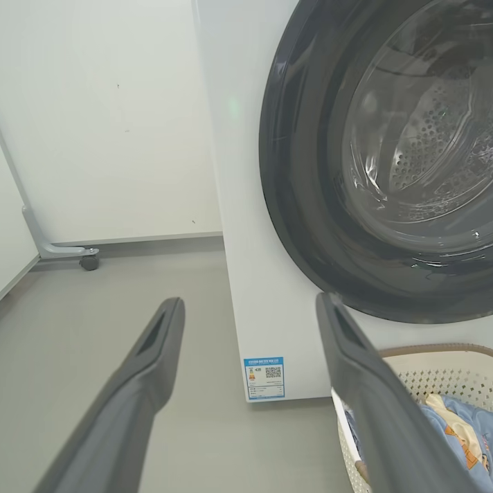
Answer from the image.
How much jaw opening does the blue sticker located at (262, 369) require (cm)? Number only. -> 6.2
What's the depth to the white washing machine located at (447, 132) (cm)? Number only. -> 44.6
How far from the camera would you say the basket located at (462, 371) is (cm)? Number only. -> 54.3
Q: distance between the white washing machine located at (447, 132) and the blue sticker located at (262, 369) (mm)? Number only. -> 438
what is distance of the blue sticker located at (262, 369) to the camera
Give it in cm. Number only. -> 56.3
